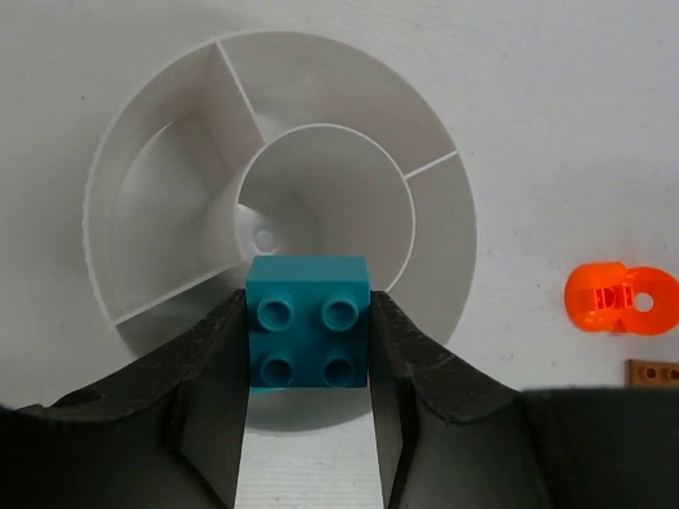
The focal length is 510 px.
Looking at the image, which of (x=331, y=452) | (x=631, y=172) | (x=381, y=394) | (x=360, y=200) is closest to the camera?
(x=381, y=394)

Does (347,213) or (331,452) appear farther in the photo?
(331,452)

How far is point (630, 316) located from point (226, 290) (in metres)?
0.30

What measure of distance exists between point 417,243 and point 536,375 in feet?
0.52

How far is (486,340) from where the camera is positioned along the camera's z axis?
1.065 ft

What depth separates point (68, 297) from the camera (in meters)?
0.24

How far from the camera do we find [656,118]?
15.48 inches

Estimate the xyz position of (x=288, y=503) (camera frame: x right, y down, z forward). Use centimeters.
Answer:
(-2.7, 13.4, 27.3)

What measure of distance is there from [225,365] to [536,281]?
28.4 cm

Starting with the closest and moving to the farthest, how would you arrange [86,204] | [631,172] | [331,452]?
[86,204] < [331,452] < [631,172]

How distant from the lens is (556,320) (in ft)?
1.14

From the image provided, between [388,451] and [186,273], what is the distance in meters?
0.18

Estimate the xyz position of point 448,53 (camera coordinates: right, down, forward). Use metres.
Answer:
(0.070, -0.129, 0.326)

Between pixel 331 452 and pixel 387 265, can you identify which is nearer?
pixel 387 265

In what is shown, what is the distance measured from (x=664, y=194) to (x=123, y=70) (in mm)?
388

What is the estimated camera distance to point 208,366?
3.59 inches

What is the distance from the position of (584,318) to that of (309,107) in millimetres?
246

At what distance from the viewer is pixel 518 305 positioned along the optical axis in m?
0.34

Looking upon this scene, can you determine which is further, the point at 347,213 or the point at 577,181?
the point at 577,181

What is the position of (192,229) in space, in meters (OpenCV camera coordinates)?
(-0.073, -0.013, 0.251)

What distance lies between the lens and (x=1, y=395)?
22.7 centimetres

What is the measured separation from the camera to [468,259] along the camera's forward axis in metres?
0.21

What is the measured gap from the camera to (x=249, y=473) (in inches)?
10.48
